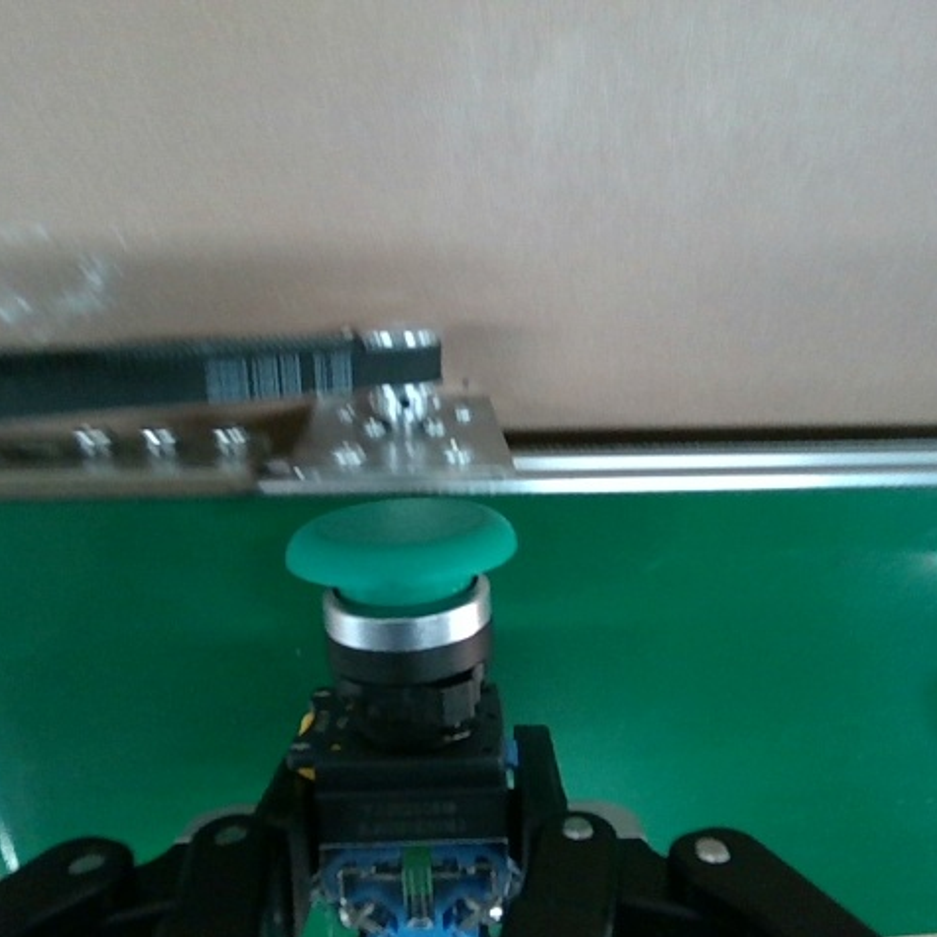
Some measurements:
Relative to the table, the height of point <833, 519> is 7.1 cm.
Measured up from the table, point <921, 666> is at 7.2 cm.
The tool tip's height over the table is 9.2 cm.
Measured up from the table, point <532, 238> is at 0.0 cm.
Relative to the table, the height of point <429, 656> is 11.9 cm.
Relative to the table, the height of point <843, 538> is 7.1 cm.
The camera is 22.2 cm above the table.
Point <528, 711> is 7.1 cm above the table.
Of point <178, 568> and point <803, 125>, point <178, 568> is higher.
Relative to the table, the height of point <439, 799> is 12.5 cm.
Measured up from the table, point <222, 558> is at 6.9 cm.
